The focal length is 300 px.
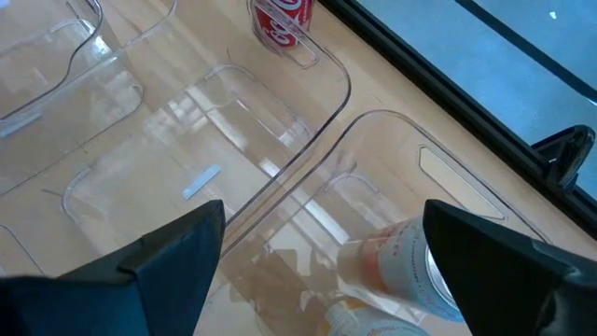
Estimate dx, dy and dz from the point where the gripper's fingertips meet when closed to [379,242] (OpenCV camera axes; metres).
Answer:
(0.054, 0.040, 0.138)

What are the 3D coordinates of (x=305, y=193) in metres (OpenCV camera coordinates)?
(0.006, 0.024, 0.308)

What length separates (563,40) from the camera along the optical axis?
4.853ft

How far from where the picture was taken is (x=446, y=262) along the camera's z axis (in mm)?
95

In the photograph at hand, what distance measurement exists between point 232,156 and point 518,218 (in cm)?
30.3

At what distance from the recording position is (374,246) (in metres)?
0.252

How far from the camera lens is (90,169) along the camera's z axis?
0.983 ft

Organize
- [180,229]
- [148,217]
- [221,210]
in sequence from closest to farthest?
1. [180,229]
2. [221,210]
3. [148,217]

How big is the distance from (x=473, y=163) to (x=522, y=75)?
1.381m

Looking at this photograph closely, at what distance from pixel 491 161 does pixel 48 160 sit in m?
0.460

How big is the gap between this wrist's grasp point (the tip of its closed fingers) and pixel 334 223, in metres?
0.196

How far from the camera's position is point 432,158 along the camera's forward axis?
12.93 inches

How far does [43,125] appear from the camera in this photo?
1.015ft

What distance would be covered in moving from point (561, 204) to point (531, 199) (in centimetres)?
2.8

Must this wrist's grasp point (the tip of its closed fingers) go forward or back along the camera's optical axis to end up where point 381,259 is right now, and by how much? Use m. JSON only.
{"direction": "forward", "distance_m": 0.122}

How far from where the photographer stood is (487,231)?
8.1 centimetres

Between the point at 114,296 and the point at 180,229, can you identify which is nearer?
the point at 114,296

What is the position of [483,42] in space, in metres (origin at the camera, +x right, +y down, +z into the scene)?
(0.857, -0.593, 1.405)

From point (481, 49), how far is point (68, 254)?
1.652 metres

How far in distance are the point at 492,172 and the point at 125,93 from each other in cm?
40.6

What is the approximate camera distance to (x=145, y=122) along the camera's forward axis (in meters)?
0.318

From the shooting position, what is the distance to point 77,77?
327 mm

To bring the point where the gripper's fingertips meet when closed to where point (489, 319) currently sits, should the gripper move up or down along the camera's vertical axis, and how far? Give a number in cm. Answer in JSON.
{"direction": "down", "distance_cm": 2.0}

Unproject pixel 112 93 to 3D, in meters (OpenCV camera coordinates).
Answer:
(-0.201, -0.082, 0.324)

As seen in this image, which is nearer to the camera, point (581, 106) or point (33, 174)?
point (33, 174)

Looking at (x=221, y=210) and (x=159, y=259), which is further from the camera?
(x=221, y=210)

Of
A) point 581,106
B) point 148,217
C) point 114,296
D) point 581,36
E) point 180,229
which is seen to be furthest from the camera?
point 581,36
